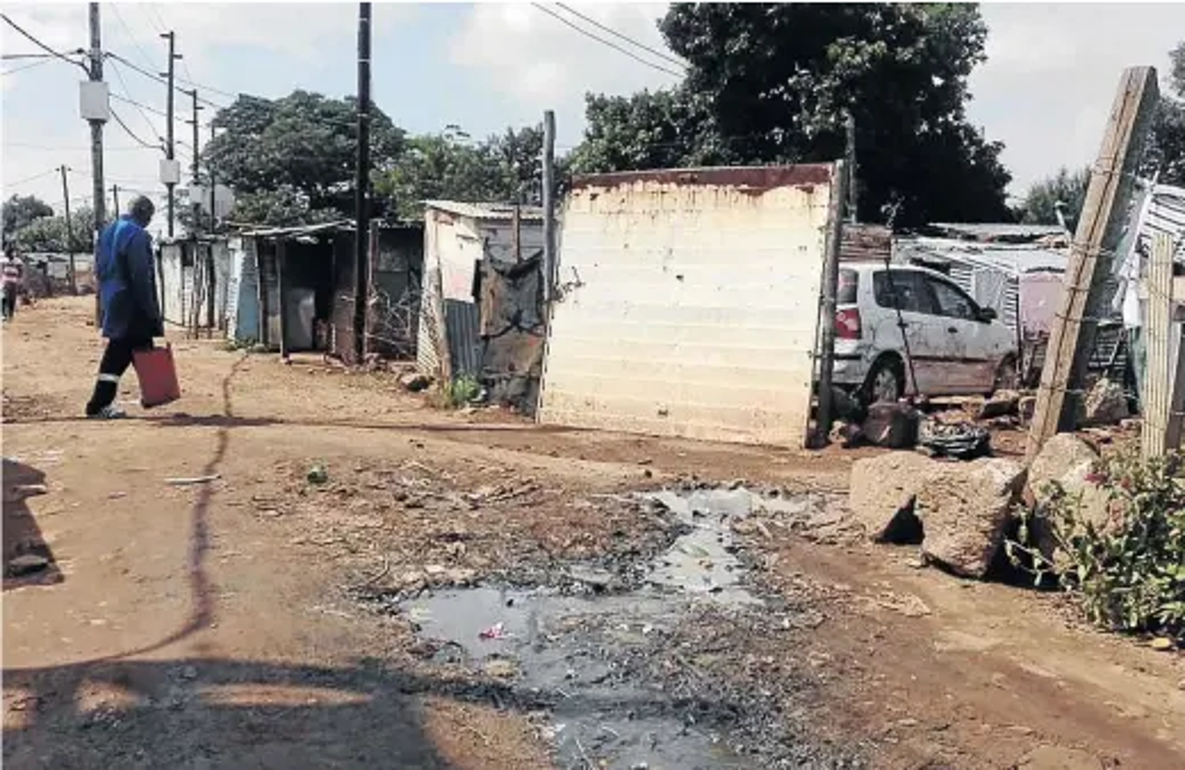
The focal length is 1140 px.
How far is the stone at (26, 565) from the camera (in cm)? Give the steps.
Endpoints: (6, 570), (48, 559)
Physical size ≈ 19.8 cm
Size in the image = √((48 − 6)² + (570 − 559)²) = 43 px
Depth = focal length × physical size / size in the image = 1140 × 19.8 / 43 = 524.9 cm
